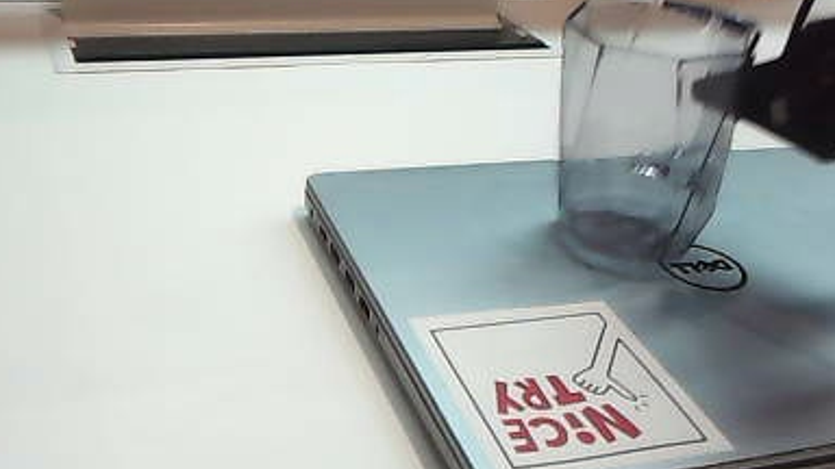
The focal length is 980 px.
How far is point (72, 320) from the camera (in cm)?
41.8
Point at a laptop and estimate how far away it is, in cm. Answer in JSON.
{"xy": [831, 337], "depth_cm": 42.0}
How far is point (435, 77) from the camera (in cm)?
72.3
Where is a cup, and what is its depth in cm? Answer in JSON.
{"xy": [642, 146], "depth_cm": 43.6}
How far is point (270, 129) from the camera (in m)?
0.61
